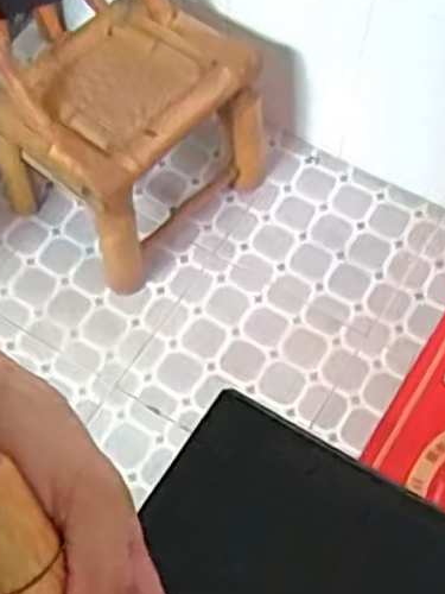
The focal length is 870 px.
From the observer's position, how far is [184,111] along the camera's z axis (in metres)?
1.284

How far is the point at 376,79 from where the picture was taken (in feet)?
5.079

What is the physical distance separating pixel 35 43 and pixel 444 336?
917 millimetres

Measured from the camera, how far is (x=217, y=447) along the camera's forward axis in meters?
0.559

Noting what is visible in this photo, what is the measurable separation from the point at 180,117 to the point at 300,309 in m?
0.389

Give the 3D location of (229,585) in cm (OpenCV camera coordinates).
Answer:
(0.4, 18.7, 55.7)

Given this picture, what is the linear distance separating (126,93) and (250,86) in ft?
0.616

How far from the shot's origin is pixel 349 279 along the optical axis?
1.500 m

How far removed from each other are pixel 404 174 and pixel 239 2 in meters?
0.428

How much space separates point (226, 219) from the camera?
154.2 centimetres

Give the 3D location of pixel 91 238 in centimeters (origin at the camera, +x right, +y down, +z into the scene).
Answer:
(-22.0, -9.8, 146.1)

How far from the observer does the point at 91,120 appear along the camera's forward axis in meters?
1.307

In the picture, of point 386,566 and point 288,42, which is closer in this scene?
point 386,566

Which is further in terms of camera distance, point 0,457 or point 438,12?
point 438,12

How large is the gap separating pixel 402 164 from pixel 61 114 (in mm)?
630

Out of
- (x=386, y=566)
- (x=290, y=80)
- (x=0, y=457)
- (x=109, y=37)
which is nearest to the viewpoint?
(x=0, y=457)

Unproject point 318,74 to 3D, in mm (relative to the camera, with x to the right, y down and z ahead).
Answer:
(166, -388, 1569)

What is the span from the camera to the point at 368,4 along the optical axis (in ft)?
4.779

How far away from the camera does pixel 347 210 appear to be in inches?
62.67

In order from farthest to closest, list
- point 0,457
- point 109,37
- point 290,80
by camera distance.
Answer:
point 290,80 > point 109,37 > point 0,457

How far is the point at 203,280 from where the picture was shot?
4.872 ft

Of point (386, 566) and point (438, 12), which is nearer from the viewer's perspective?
point (386, 566)

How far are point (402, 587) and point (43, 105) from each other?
1006 millimetres
